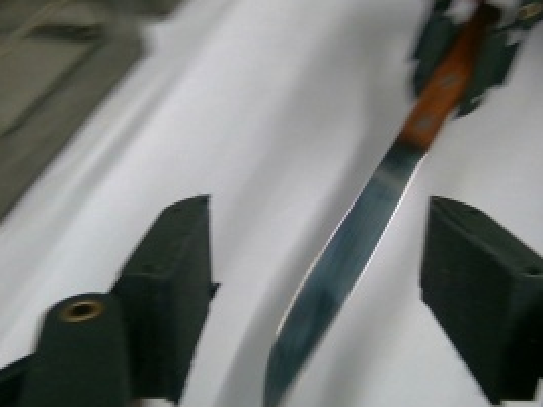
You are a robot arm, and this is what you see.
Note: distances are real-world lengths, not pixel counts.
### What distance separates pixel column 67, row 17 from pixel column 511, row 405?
~246 mm

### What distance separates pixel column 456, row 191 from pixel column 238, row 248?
~109 mm

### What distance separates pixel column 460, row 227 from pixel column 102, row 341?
~66 mm

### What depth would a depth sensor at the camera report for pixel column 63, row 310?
67 mm, roughly.

